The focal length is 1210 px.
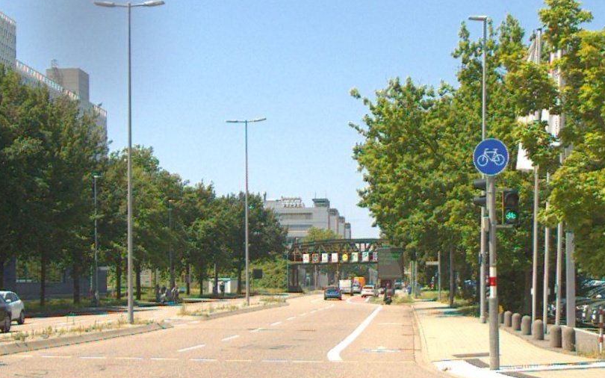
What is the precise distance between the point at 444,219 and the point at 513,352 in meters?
25.5

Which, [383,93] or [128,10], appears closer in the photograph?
[128,10]

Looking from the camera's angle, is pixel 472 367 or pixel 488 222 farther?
pixel 488 222

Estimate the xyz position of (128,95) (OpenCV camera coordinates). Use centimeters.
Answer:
(-570, -289, 3973)

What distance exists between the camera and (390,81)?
53333 mm

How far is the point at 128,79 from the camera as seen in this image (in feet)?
131

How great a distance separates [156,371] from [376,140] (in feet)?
123

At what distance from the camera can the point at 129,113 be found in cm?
3984

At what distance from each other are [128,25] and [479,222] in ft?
46.8

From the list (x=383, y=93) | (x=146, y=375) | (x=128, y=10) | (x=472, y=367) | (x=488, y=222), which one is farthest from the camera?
(x=383, y=93)

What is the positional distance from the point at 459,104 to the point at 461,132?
1.19 meters

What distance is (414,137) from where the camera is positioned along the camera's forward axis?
5290cm

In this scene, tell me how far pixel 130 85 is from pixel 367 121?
17062mm

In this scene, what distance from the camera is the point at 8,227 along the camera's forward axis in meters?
78.3

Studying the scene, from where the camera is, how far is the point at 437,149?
54.3 m

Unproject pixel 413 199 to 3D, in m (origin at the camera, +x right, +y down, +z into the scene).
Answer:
(5.27, 0.51, 57.46)

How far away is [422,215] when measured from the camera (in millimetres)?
50711

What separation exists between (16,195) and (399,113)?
3112 centimetres

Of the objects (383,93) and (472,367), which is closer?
(472,367)

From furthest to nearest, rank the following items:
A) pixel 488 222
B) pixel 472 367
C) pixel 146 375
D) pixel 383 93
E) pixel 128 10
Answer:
1. pixel 383 93
2. pixel 488 222
3. pixel 128 10
4. pixel 472 367
5. pixel 146 375

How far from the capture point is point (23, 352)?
24.7 meters

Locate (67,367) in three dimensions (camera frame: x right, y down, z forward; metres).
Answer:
(-4.04, 2.94, 20.66)

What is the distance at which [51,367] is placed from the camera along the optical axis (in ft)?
67.7
